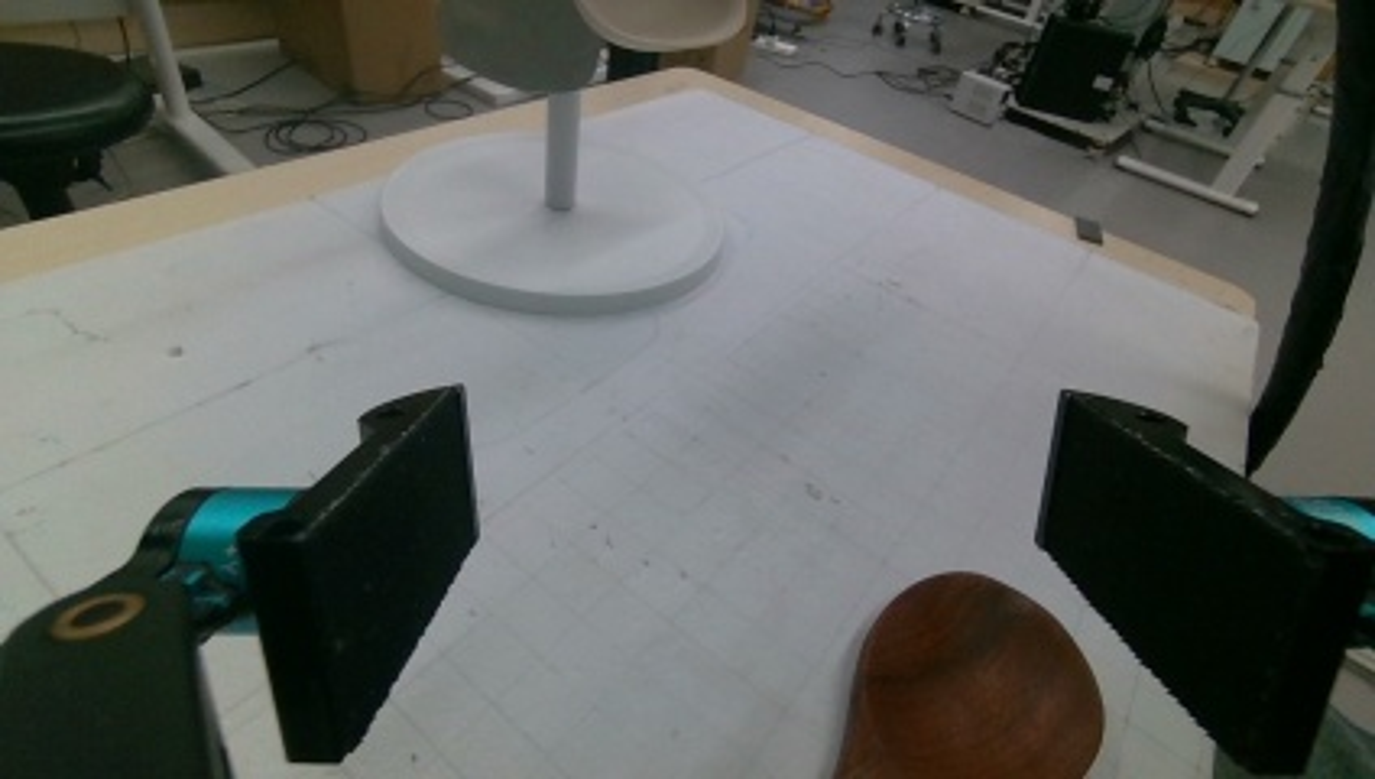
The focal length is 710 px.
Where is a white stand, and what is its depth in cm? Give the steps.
Location: (604, 251)
Opposite edges: (384, 204), (705, 204)
Size in pixels = 705 − 384 = 321 px
Actual size ≈ 19.7 cm
Distance from the camera = focal length × actual size / size in pixels = 710 × 19.7 / 321 = 43.6 cm
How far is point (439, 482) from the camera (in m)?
0.082
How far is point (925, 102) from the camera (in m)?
2.885
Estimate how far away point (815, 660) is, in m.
0.243
